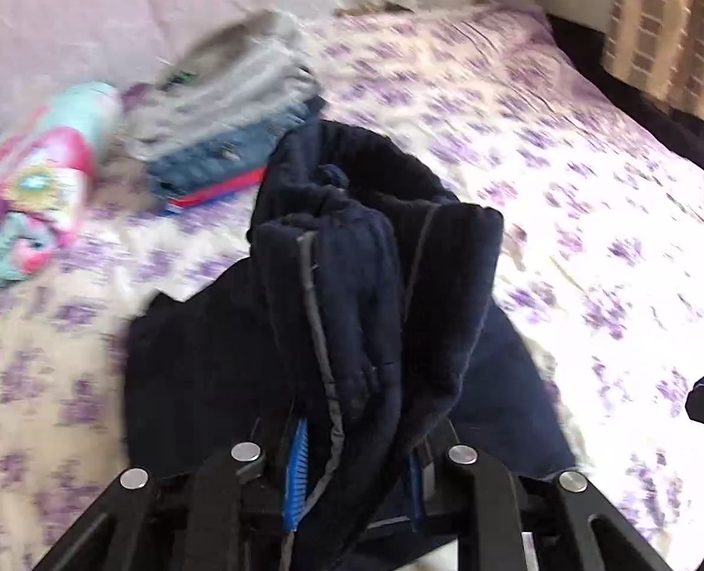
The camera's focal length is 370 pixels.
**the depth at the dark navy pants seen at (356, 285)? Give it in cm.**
roughly 10 cm

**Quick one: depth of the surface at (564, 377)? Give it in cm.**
roughly 23 cm

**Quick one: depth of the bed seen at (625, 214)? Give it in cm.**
roughly 36 cm

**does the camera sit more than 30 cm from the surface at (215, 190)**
yes

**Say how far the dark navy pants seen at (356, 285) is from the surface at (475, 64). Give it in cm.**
roughly 70 cm

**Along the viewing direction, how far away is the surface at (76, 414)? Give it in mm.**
roughly 222 mm

